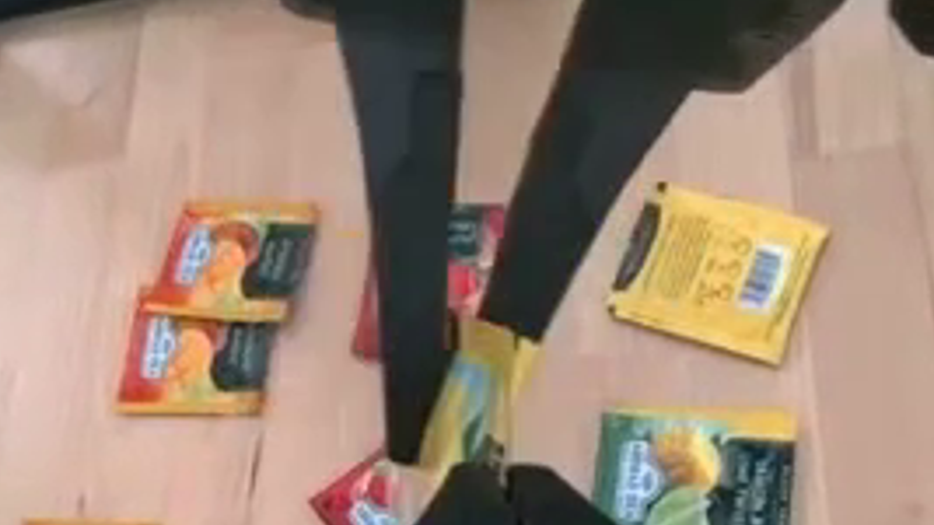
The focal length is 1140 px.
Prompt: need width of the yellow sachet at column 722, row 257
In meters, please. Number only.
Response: 0.072

